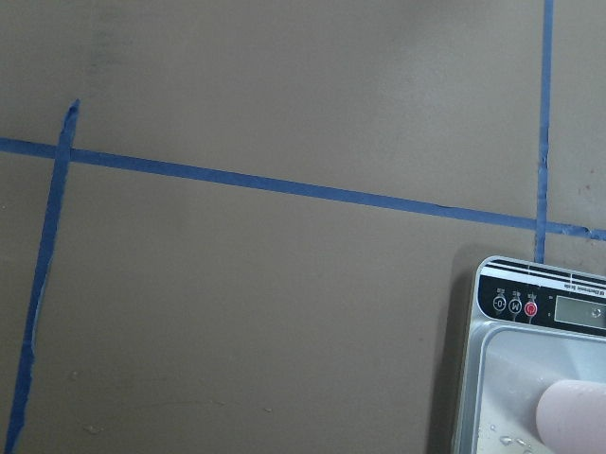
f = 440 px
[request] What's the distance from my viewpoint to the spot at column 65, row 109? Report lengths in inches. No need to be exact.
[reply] 13 inches
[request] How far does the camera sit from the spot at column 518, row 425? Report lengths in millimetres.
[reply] 340 millimetres
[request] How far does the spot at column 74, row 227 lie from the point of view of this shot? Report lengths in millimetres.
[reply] 319 millimetres
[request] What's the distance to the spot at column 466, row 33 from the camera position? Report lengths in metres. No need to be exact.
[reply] 0.40 metres
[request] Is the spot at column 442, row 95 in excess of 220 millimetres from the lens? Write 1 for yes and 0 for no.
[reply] 1
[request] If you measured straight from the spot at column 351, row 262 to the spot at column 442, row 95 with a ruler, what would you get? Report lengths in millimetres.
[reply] 171 millimetres
